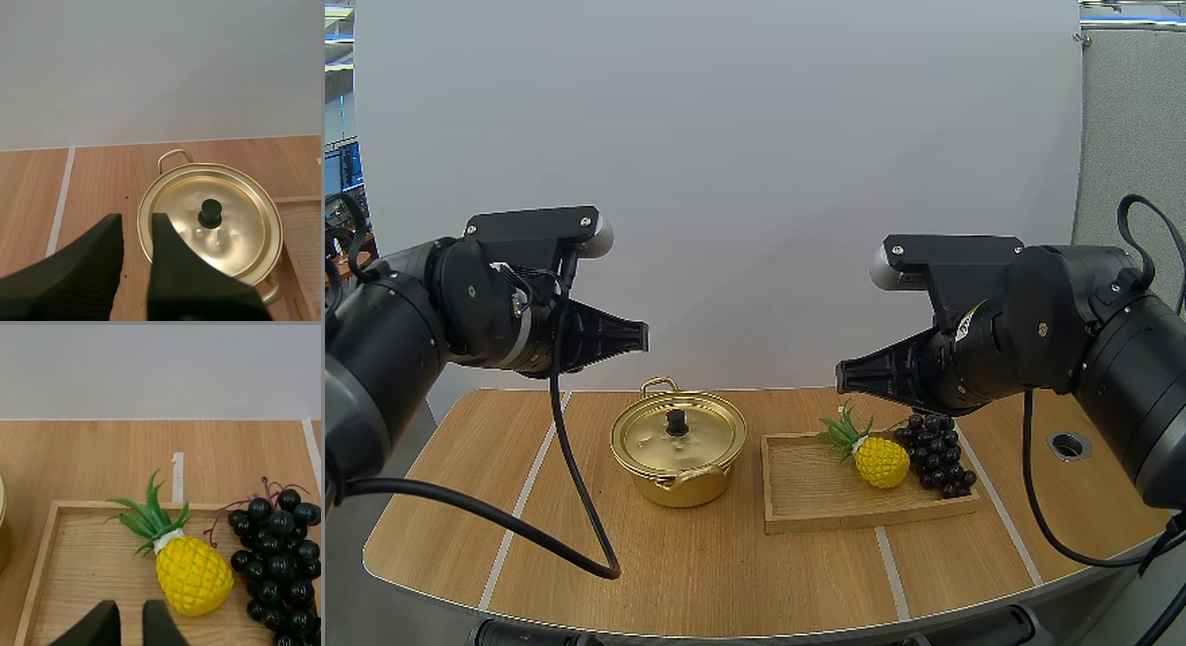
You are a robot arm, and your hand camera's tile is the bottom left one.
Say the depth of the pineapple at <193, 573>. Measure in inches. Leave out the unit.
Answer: 11
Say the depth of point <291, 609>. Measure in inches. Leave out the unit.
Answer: 12
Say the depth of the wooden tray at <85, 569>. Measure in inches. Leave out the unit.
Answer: 14
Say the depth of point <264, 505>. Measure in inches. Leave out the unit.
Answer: 13
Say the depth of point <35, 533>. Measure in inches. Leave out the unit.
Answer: 16
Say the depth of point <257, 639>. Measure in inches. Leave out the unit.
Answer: 12
